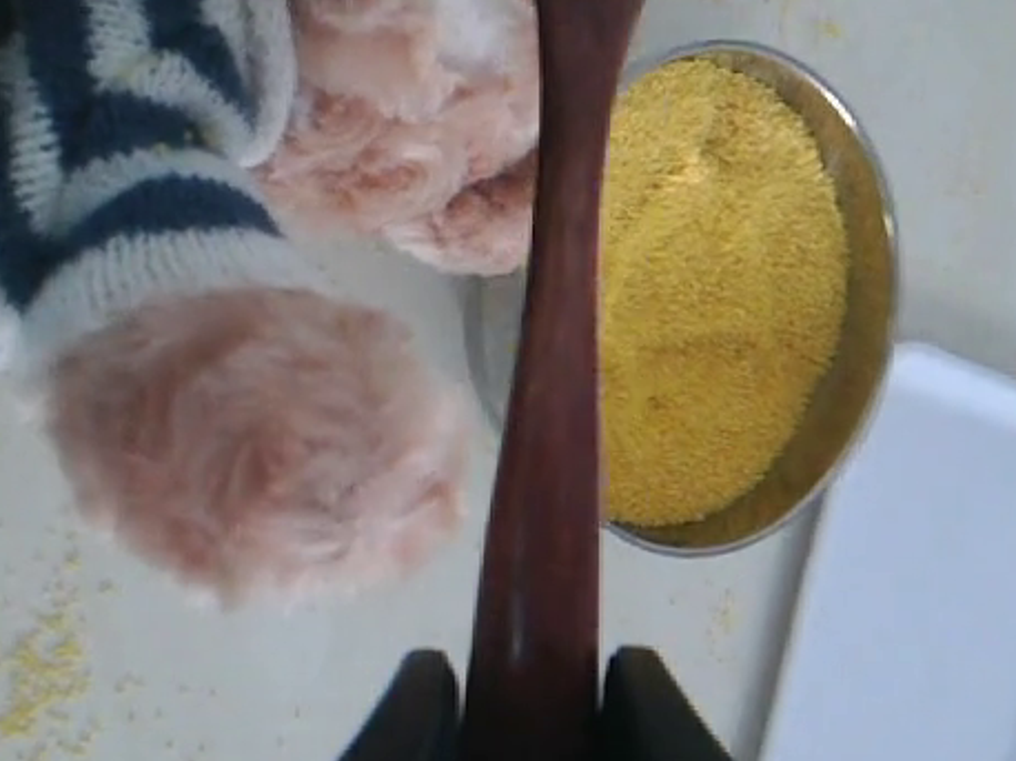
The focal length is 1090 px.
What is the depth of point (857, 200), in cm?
33.3
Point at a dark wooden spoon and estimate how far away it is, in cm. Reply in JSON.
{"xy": [531, 686], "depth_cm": 10.3}
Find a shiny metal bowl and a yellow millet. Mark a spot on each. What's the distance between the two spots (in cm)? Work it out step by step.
Shiny metal bowl: at (841, 402), depth ~ 34.1 cm
Yellow millet: at (724, 229), depth ~ 32.1 cm
Offset in the image plane ~ 6.4 cm
Depth offset = 34.1 - 32.1 = 2.0 cm
Distance = sqrt(offset in the image plane**2 + depth offset**2) = sqrt(6.4**2 + 2.0**2) = 6.7 cm
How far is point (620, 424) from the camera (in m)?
0.308
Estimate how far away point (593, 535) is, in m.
0.109
